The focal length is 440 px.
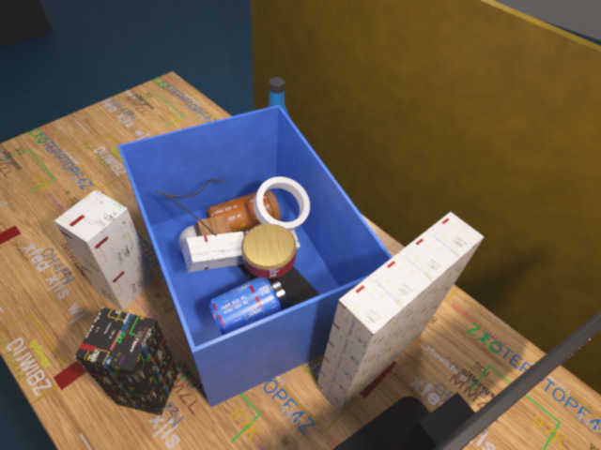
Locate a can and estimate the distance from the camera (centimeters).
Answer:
(269,250), 67.0 centimeters

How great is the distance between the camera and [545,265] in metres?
1.066

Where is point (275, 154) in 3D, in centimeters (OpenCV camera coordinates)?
(-5.2, -14.9, 92.4)

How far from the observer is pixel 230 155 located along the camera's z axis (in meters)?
0.868

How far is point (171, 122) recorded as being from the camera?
44.23 inches

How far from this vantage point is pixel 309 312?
59.9 centimetres

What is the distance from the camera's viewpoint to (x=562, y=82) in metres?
0.821

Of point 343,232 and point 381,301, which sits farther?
point 343,232

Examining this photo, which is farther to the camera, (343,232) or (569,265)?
(569,265)

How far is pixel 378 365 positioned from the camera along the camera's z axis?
66.5 cm

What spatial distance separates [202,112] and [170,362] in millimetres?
703

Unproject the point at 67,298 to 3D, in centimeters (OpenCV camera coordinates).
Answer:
(-42.3, 13.4, 80.0)

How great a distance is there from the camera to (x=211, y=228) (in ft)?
2.584

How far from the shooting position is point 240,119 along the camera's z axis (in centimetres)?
81.4

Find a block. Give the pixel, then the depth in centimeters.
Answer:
(214, 224), 79.2 centimeters

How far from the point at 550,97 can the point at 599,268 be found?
15.79 inches

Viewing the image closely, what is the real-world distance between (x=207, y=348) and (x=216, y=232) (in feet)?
0.955

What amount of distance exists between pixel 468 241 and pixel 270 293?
0.289 metres

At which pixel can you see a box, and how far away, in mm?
(392, 308), 494 mm

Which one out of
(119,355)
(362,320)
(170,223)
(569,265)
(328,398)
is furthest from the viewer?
(569,265)
